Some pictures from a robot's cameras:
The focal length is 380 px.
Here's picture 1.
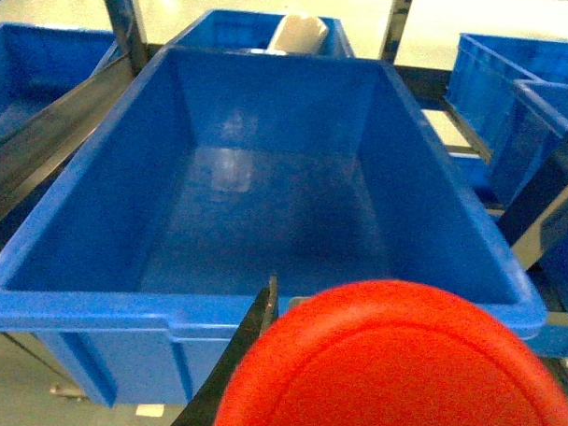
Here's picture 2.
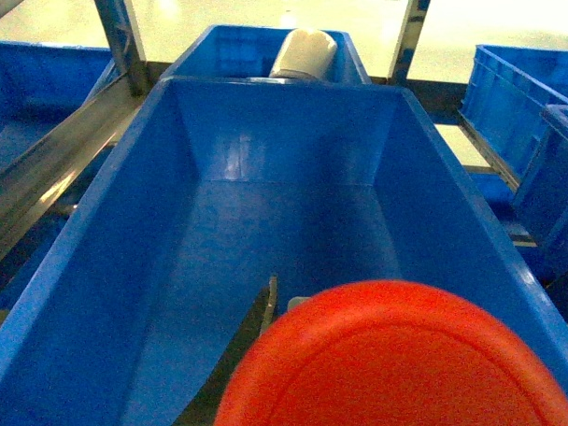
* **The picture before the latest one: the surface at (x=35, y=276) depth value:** 0.256 metres
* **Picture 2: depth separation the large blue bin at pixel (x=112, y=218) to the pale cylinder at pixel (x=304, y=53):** 0.478 metres
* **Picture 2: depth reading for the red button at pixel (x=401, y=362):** 0.090 metres
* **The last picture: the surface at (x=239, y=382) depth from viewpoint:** 0.065 metres
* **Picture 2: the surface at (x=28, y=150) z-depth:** 0.587 metres
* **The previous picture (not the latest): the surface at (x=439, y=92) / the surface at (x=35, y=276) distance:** 1.057 metres
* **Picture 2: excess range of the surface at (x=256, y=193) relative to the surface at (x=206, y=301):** 0.160 metres
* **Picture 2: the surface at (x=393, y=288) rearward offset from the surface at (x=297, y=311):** 0.027 metres
